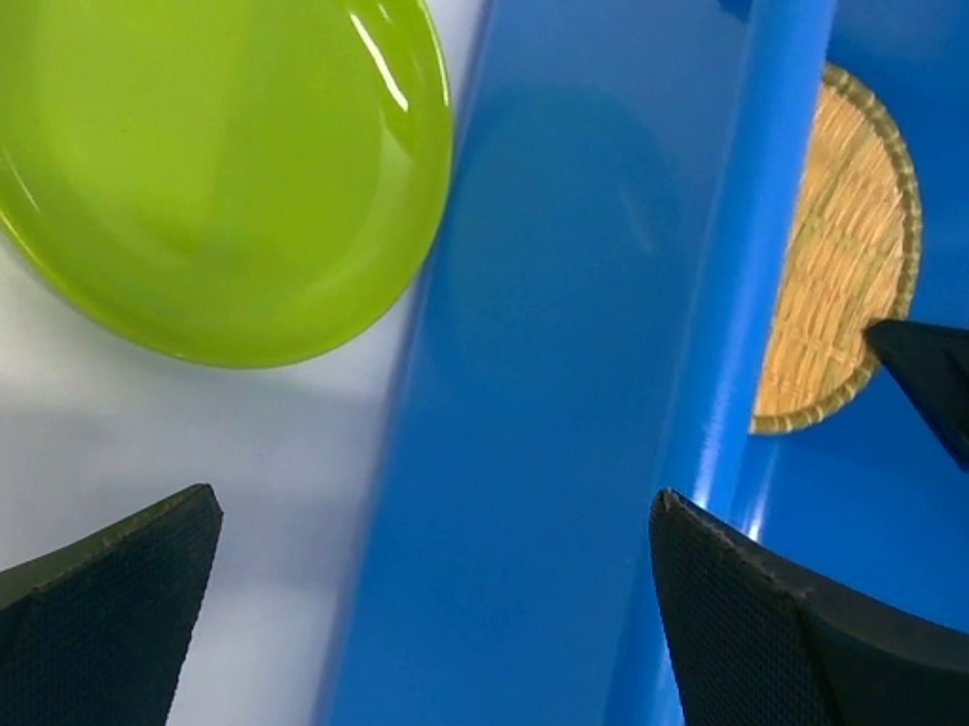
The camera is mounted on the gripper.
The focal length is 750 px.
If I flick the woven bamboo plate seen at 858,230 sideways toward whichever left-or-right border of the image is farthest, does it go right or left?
left
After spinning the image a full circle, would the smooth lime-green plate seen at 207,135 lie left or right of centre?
left
